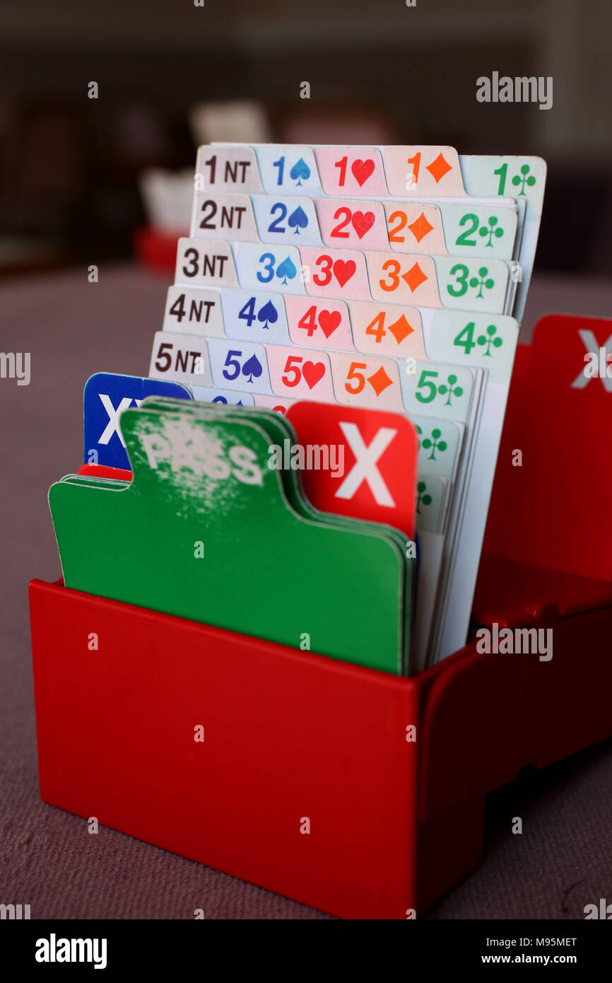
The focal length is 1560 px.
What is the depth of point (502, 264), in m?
0.250
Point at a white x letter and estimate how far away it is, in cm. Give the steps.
Position in the image: (367, 464)
Edge pixels: (354, 423), (377, 504)
Apparent size = sqrt((377 - 354)**2 + (504 - 423)**2) = 84 px
True size ~ 1.3 cm
Depth = focal length * true size / apparent size = 1560 * 1.3 / 84 = 24.1 cm
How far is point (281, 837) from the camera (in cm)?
24.7
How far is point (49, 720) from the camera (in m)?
0.270
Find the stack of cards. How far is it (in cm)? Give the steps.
Position in the image: (365, 314)
Edge pixels: (271, 145), (463, 640)
Apparent size = sqrt((463 - 271)**2 + (640 - 145)**2) = 531 px
True size ~ 8.9 cm
Depth = focal length * true size / apparent size = 1560 * 8.9 / 531 = 26.1 cm
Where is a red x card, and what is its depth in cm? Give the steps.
Position in the image: (359, 462)
Edge pixels: (297, 402), (413, 515)
Apparent size = sqrt((413 - 297)**2 + (515 - 402)**2) = 162 px
True size ~ 2.5 cm
Depth = focal length * true size / apparent size = 1560 * 2.5 / 162 = 24.1 cm
